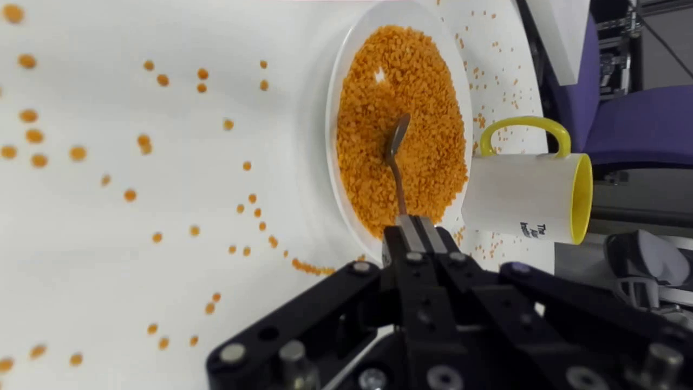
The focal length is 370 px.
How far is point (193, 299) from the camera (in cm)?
16.6
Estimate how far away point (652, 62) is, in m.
2.12
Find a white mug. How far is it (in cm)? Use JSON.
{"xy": [528, 198], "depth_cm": 31.9}
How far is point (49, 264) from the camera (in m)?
0.13
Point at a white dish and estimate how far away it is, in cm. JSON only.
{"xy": [414, 15], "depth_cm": 25.8}
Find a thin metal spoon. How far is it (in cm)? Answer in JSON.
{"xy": [398, 136], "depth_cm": 25.0}
